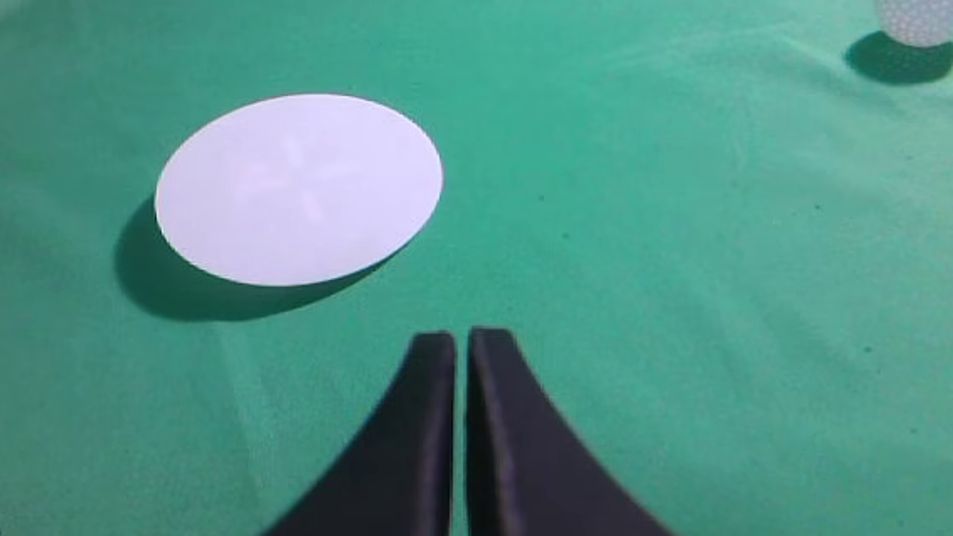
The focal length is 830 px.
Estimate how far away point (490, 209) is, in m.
0.333
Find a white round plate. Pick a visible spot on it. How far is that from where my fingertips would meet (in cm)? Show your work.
Where the fingertips would meet: at (465, 394), depth ≈ 12.0 cm
White round plate: at (302, 187), depth ≈ 35.0 cm
Forward = object depth - fingertip depth = 35.0 - 12.0 = 23.0 cm
Right of the fingertips ≈ -6.5 cm
Down from the fingertips ≈ -2.7 cm
Straight-line distance = sqrt(forward^2 + right^2 + down^2) = sqrt(23.0^2 + (-6.5)^2 + (-2.7)^2) = 24.1 cm
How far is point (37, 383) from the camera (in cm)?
29.9
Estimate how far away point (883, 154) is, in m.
0.322
